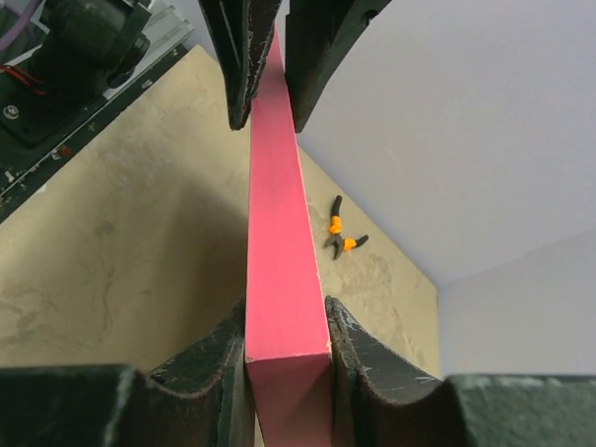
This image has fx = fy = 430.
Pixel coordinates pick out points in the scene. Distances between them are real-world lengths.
[INFO] Euclidean the spot at pixel x=489, y=332–the spot at pixel x=387, y=368: 82 cm
[INFO] the spot at pixel x=487, y=95 depth (from camera): 68 cm
[INFO] the spot at pixel x=216, y=137 depth value: 64 cm
[INFO] distance the spot at pixel x=216, y=137 to the spot at pixel x=487, y=95: 43 cm
[INFO] depth to the spot at pixel x=274, y=157: 17 cm
[INFO] the spot at pixel x=489, y=332 range from camera: 80 cm
[INFO] farther one between the spot at pixel x=93, y=335 and the spot at pixel x=497, y=33: the spot at pixel x=497, y=33
[INFO] the spot at pixel x=387, y=368 observed depth: 8 cm
